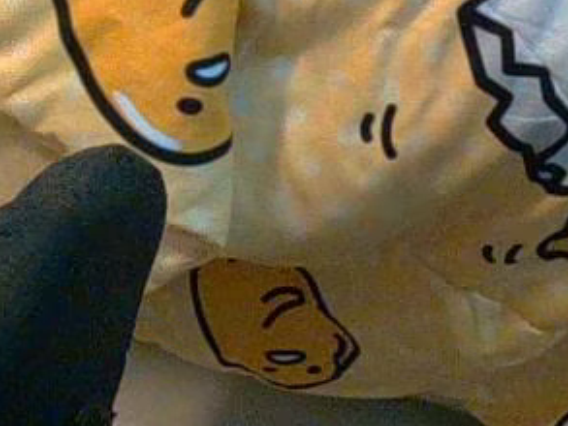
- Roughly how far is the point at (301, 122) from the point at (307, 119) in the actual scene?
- 0.4 cm
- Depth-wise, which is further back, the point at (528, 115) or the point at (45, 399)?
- The point at (528, 115)
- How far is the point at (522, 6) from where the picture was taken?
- 34.4 cm
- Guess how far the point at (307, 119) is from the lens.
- 38.6 cm
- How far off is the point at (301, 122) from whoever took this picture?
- 38.8 cm
